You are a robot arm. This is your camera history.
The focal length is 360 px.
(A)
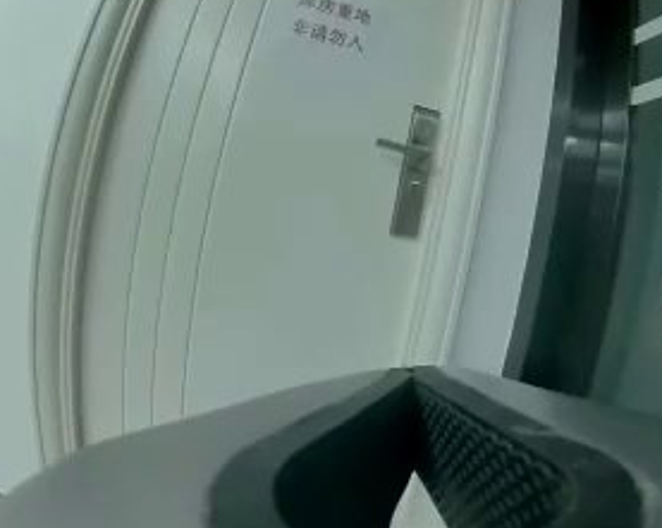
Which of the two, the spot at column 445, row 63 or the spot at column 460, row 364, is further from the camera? The spot at column 460, row 364.
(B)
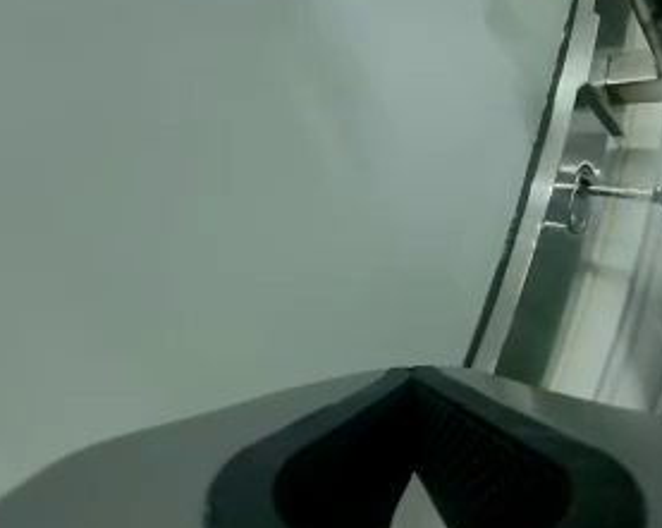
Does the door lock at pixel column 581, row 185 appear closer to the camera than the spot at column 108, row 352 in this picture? No.
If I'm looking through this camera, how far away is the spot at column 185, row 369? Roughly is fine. 108 millimetres.
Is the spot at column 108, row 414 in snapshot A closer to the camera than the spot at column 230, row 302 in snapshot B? No.
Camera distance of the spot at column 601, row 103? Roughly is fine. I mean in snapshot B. 140 millimetres.
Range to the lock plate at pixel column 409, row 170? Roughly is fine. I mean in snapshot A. 855 millimetres.
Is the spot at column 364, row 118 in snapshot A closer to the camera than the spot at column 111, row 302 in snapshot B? No.
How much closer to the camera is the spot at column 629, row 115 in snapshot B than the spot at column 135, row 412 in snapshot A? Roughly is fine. 807 millimetres.
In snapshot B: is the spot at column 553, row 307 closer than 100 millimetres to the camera No.
